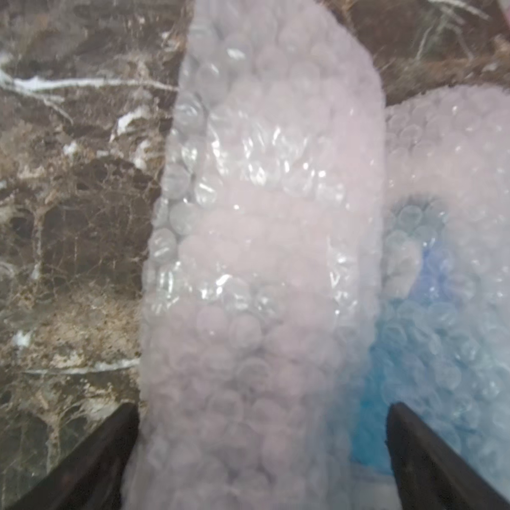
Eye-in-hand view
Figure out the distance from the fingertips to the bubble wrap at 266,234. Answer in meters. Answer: 0.06
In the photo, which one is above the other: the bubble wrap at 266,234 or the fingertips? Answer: the bubble wrap at 266,234
